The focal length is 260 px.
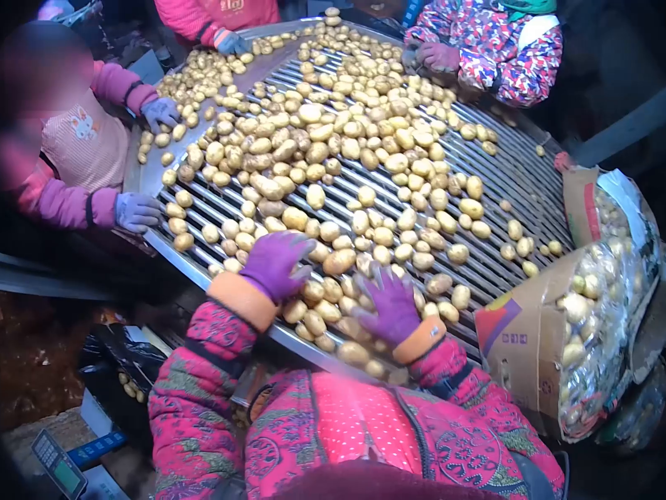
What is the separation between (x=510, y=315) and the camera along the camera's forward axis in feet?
1.30

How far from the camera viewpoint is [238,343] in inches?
12.32

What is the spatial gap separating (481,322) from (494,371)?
0.387ft

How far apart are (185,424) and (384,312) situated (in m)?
0.34

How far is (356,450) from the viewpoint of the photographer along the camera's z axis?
0.18 metres

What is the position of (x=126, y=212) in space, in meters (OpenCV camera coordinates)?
(-0.472, -0.087, 0.439)

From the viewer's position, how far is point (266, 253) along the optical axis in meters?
0.38

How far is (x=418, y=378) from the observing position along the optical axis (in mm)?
371

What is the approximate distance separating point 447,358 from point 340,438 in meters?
0.22

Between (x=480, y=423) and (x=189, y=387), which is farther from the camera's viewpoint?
(x=189, y=387)

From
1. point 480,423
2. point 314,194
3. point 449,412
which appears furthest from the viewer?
point 314,194

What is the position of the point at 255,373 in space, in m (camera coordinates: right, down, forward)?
(-0.317, 0.492, 0.910)

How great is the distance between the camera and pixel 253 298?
1.067ft

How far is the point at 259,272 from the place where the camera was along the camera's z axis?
366 mm

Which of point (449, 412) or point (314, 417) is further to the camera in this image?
point (314, 417)

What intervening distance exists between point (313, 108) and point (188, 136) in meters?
0.37

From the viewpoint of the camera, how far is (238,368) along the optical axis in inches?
13.11

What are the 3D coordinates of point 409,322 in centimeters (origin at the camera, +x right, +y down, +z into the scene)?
(12.5, 11.9, 39.7)

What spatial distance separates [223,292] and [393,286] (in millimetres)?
288

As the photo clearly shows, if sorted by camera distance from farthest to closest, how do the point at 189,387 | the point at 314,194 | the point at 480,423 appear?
the point at 314,194 > the point at 189,387 > the point at 480,423

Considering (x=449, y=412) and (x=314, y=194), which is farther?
(x=314, y=194)

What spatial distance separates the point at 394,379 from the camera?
0.45m

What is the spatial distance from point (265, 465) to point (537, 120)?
4.423ft
